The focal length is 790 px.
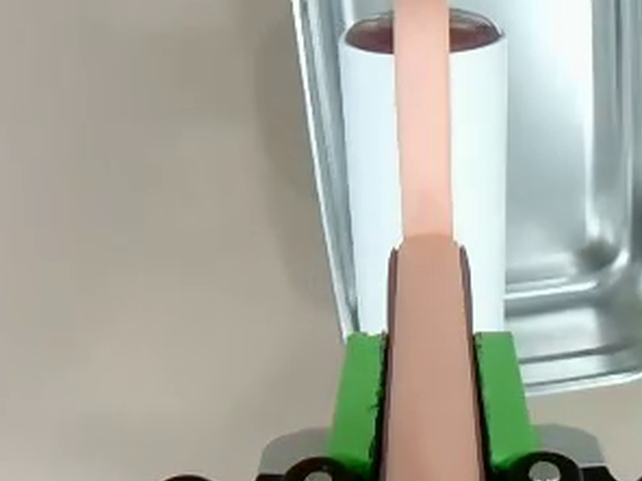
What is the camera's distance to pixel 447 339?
13.3 centimetres

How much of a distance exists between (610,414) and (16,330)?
0.922ft

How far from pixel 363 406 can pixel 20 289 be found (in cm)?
25.9

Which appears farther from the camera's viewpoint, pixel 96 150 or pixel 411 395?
pixel 96 150

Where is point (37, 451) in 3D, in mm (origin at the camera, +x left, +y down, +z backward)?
(148, 111, -384)

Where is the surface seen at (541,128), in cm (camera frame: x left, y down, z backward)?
(-8.4, -4.2, -29.1)

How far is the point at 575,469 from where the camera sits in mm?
100

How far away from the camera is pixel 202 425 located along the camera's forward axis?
1.200 feet

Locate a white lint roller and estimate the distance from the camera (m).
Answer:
[419,148], 0.154 m

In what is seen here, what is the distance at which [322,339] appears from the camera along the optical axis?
33.9 centimetres

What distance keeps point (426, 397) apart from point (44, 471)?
1.077 feet

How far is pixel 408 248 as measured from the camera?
155 millimetres

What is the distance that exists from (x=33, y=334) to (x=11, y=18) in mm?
145

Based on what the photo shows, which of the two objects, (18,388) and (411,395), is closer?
(411,395)

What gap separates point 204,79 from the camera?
0.294 meters

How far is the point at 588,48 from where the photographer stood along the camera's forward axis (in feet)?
0.906

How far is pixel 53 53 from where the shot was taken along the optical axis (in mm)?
294

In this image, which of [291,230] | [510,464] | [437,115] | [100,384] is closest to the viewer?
[510,464]
